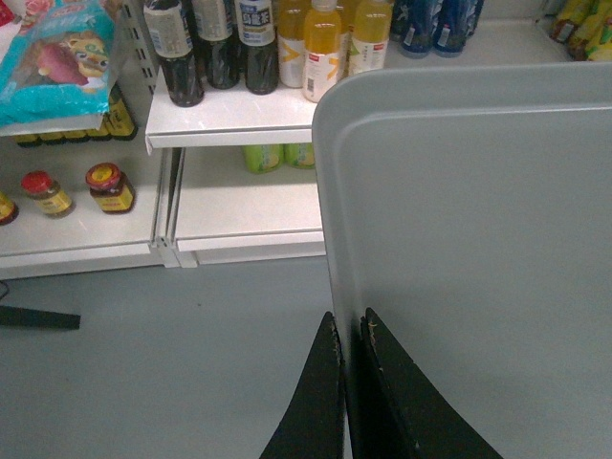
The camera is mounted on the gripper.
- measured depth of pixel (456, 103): 0.151 m
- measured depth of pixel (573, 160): 0.142 m
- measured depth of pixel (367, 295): 0.109 m
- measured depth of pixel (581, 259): 0.116 m
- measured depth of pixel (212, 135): 0.710 m
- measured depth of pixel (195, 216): 0.920 m
